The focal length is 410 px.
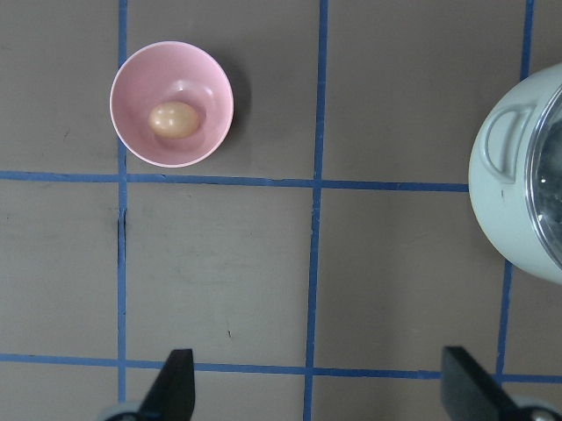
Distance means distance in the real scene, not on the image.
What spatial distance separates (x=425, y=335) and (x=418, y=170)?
208 mm

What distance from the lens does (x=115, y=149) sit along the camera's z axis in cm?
50.2

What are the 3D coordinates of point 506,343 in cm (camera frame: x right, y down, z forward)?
(27.9, 16.9, 51.0)

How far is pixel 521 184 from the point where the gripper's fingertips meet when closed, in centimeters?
32.4

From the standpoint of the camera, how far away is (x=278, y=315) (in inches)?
20.23

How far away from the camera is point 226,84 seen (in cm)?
44.2

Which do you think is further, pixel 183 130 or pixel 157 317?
pixel 157 317

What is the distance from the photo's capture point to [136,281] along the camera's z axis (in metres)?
0.514

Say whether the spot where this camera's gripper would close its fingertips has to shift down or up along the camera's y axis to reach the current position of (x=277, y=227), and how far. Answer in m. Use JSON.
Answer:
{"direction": "up", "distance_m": 0.036}

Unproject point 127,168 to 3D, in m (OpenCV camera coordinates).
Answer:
(-0.195, -0.051, 0.503)

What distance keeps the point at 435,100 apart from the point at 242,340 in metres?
0.382

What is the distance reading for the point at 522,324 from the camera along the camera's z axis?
0.507 metres

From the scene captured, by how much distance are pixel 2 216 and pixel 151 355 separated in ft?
0.849

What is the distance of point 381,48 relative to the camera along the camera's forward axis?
0.485 meters

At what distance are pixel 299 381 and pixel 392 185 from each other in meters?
0.275

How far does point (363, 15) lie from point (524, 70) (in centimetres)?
20.3

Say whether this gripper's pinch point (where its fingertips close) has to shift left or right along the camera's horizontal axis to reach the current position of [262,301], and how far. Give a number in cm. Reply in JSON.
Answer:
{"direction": "left", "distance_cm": 4.1}

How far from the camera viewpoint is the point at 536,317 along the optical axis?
50.6 cm

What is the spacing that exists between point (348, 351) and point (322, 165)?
238mm

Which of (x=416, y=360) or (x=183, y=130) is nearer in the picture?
(x=183, y=130)

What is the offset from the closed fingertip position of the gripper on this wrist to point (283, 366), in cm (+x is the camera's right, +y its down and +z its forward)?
(-1.4, 14.2, 35.9)

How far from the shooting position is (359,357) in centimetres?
51.6

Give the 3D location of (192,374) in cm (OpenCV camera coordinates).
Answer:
(-3.3, 6.0, 14.7)

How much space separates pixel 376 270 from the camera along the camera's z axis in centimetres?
50.7
